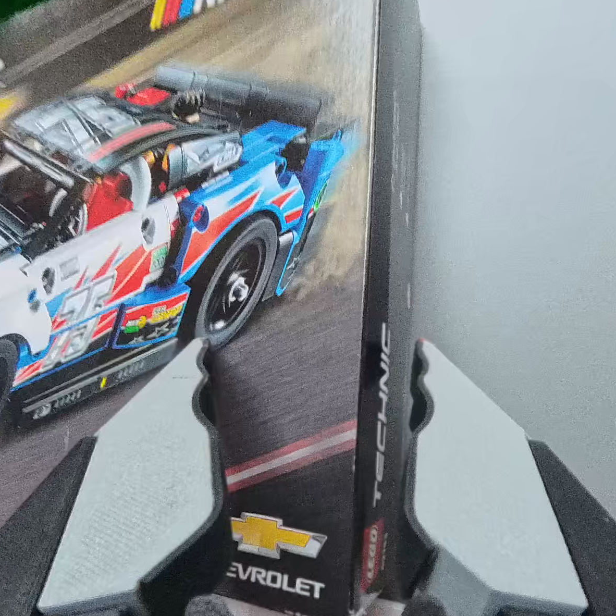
**Quick one: the spot at (x=592, y=413) or the spot at (x=195, y=426), which is farther out from the camera?
A) the spot at (x=592, y=413)
B) the spot at (x=195, y=426)**
A)

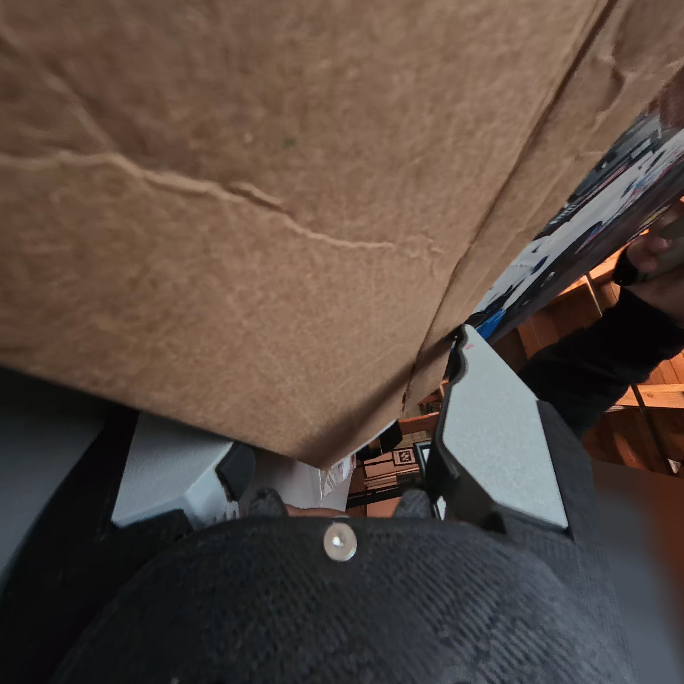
**Quick one: the spot at (x=665, y=229) or the spot at (x=381, y=327), which is farther out from the camera?
A) the spot at (x=381, y=327)
B) the spot at (x=665, y=229)**
B)

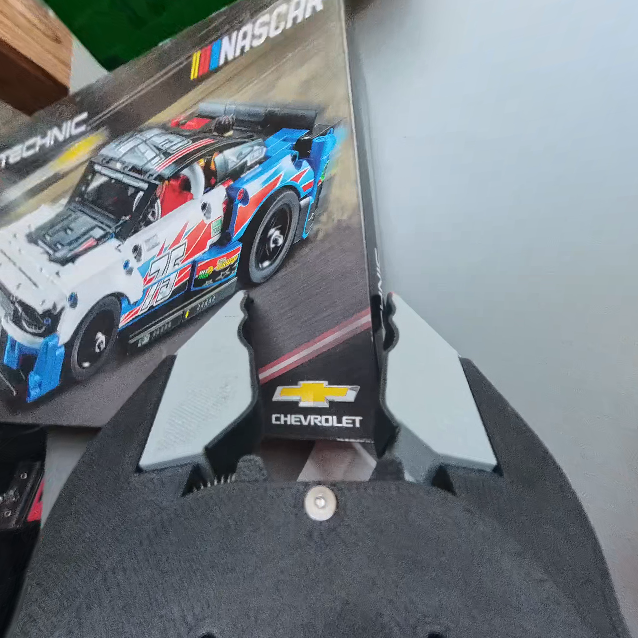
**Quick one: the spot at (x=193, y=208) or the spot at (x=14, y=273), which is farther out from the camera?
A) the spot at (x=14, y=273)
B) the spot at (x=193, y=208)**
A)

